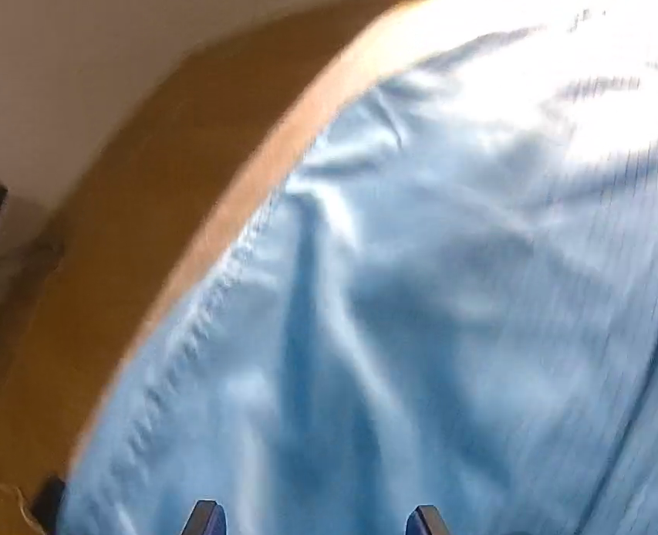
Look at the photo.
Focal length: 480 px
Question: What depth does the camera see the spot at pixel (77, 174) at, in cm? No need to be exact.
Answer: Its depth is about 197 centimetres.

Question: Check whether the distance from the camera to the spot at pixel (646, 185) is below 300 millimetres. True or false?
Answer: true

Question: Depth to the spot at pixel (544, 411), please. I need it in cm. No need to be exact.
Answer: It's 14 centimetres away.

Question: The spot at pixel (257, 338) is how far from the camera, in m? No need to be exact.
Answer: 0.25 metres, roughly.

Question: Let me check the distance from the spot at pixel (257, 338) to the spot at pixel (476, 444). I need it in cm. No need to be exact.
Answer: I get 14 centimetres.

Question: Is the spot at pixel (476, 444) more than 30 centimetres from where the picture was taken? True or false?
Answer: false

